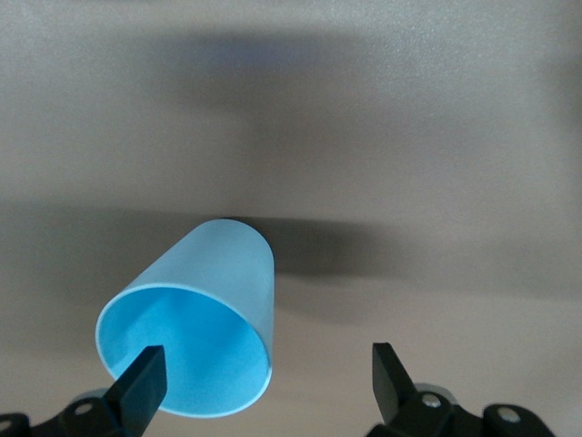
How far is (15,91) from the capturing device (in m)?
0.192

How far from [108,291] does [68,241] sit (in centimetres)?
4.4

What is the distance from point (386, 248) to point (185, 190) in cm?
12.6

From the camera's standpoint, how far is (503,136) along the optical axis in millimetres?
178

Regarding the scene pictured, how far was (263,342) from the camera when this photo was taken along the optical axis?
14.3cm

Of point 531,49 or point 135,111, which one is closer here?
point 531,49

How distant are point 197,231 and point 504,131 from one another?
16.8 cm

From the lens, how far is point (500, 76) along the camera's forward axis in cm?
16.7

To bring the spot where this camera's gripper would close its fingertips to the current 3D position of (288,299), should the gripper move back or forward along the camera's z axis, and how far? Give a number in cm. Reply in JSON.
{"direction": "forward", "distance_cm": 7.1}

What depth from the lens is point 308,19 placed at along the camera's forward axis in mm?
165

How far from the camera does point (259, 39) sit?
17.0 centimetres

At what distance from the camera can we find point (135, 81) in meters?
0.184

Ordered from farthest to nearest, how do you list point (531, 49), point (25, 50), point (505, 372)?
1. point (505, 372)
2. point (25, 50)
3. point (531, 49)

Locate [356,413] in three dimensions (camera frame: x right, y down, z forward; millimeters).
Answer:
(50, 153, 277)

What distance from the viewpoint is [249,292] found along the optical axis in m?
0.154

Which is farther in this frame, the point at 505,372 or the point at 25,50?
the point at 505,372

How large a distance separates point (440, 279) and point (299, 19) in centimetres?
16.7

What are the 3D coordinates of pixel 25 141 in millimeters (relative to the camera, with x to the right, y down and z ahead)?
(-157, -46, 204)

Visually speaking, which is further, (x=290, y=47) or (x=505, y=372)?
(x=505, y=372)

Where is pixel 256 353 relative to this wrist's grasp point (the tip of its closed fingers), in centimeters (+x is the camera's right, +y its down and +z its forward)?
(-0.7, 0.7, 1.2)

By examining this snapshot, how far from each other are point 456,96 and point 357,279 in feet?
0.386

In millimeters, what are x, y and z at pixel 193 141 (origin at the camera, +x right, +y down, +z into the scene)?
(-56, -43, 195)

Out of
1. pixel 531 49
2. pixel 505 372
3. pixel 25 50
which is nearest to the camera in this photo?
pixel 531 49

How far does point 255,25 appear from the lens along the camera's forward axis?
168mm

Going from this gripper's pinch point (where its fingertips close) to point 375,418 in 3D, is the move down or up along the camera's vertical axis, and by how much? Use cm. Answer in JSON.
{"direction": "down", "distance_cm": 9.8}

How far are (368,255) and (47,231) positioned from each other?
209mm

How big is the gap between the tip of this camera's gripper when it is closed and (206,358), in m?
0.049
